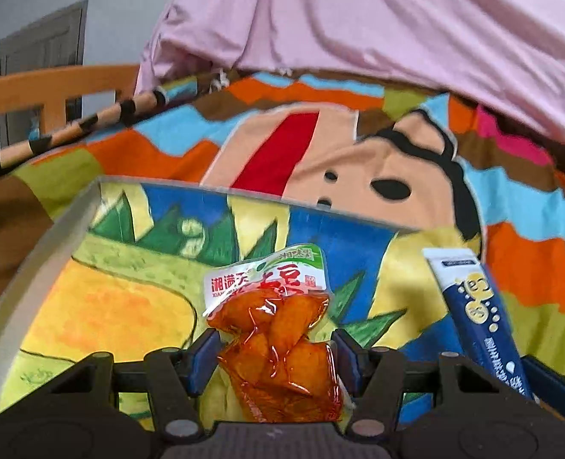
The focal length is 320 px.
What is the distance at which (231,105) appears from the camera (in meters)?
0.404

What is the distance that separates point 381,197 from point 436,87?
0.264 m

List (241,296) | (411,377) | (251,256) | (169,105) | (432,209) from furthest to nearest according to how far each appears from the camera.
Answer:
(169,105) → (432,209) → (251,256) → (241,296) → (411,377)

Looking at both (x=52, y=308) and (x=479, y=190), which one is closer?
(x=52, y=308)

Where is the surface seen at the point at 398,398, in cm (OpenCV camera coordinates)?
(2.9, 4.0, 6.5)

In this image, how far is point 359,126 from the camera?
0.354 metres

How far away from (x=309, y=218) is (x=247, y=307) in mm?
134

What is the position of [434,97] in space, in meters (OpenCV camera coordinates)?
(0.225, -0.201, 0.403)

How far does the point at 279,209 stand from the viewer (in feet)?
0.873

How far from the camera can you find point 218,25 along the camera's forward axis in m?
0.528

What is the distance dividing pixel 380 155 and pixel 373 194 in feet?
0.172

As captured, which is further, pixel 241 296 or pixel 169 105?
pixel 169 105

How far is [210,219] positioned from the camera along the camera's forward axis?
25.7 cm

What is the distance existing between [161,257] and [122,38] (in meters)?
1.068

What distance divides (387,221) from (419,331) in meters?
0.102

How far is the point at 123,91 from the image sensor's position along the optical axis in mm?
527

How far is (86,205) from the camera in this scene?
0.749 feet

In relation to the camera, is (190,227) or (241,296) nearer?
(241,296)

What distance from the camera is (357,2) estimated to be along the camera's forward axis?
1.608 feet

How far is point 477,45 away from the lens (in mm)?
389

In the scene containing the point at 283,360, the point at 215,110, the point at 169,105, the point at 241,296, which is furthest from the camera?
the point at 169,105

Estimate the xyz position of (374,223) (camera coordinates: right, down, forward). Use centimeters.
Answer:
(8.0, -0.6, 27.1)

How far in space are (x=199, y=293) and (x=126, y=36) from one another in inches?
43.24
